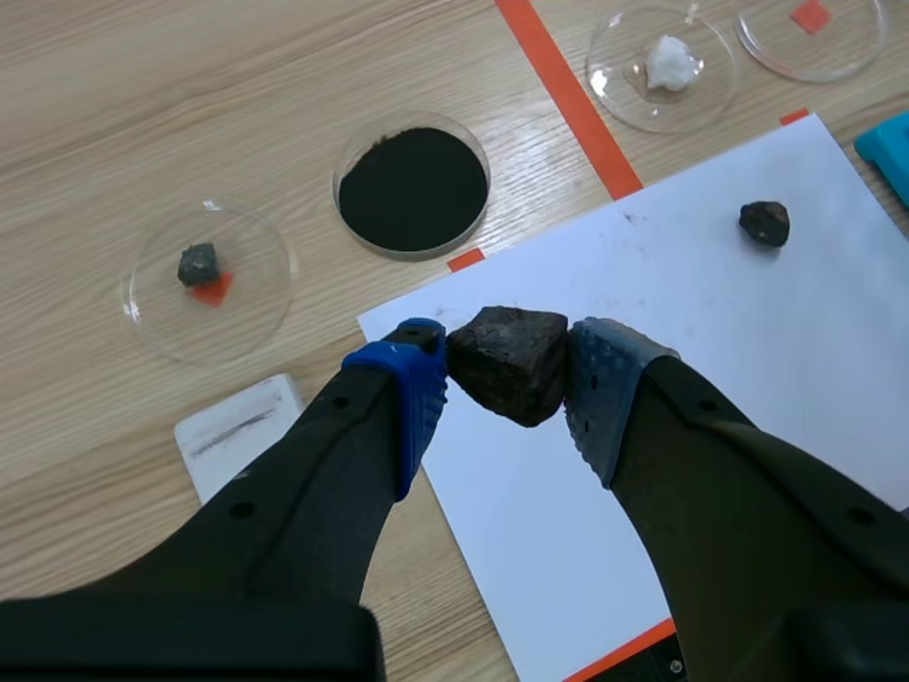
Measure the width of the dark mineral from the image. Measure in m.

0.031 m

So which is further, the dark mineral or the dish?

the dish

